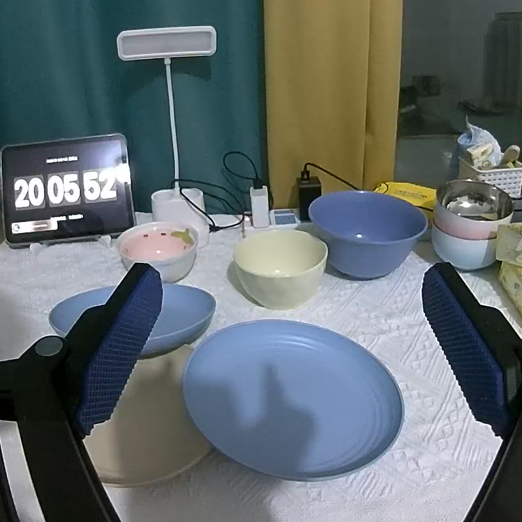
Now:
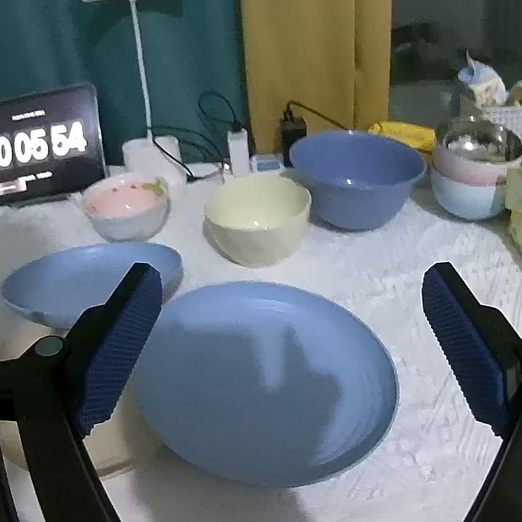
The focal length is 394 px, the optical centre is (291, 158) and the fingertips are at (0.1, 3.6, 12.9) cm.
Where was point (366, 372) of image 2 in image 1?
[375, 394]
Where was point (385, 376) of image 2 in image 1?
[392, 398]
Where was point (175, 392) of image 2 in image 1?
[211, 410]
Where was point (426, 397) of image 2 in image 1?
[426, 415]
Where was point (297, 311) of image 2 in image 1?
[314, 344]
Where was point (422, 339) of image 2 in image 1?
[423, 368]
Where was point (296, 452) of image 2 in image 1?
[315, 457]
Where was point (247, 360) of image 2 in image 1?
[271, 384]
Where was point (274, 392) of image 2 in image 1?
[295, 410]
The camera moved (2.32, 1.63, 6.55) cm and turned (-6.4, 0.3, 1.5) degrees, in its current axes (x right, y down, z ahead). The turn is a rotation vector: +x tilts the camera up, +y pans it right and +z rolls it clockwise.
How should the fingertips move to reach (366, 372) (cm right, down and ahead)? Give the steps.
Match in image 1: (375, 394)
Lens distortion: too large to triangulate
Depth ≈ 27.5 cm
Right of the camera ≈ 5.9 cm
Down from the camera ≈ 17.0 cm
Offset = (right, down, depth) − fingertips = (5.9, 17.0, 27.5) − (0.1, 3.6, 12.9) = (5.8, 13.4, 14.6) cm
If I closed now, would that point be between the fingertips? no
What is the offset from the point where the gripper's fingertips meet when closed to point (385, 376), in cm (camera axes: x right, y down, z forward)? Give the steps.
Match in image 1: (392, 398)
Lens distortion: too large to triangulate
Depth ≈ 26.2 cm
Right of the camera ≈ 7.2 cm
Down from the camera ≈ 16.7 cm
Offset = (right, down, depth) − fingertips = (7.2, 16.7, 26.2) − (0.1, 3.6, 12.9) = (7.1, 13.1, 13.3) cm
If I closed now, would that point be between the fingertips? no
